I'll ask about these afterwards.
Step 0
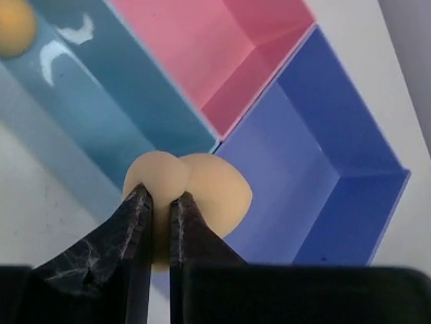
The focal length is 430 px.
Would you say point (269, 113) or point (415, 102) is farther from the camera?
point (415, 102)
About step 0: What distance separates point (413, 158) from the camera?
56.5 cm
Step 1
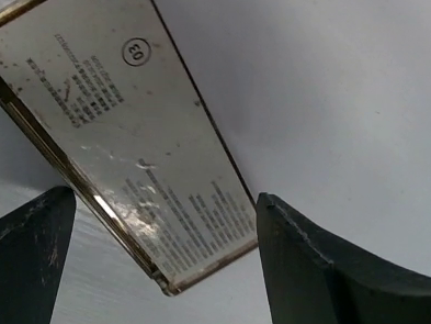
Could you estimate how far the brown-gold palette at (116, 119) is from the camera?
13.0 cm
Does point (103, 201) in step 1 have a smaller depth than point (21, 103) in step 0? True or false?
true
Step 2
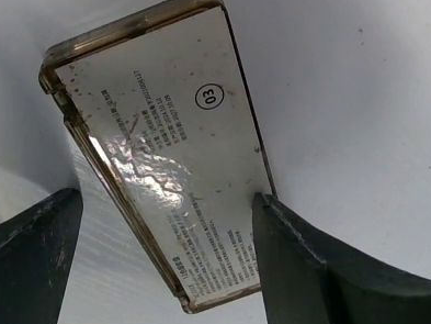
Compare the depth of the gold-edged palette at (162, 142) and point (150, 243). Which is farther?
point (150, 243)
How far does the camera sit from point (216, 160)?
13.8 cm
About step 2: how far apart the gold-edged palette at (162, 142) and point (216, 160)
1.9 cm
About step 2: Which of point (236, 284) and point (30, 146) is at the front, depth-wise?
point (30, 146)
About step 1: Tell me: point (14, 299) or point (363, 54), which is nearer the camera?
point (14, 299)
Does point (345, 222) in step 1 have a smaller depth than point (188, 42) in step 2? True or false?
false
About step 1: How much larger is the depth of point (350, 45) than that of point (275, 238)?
4.2 cm
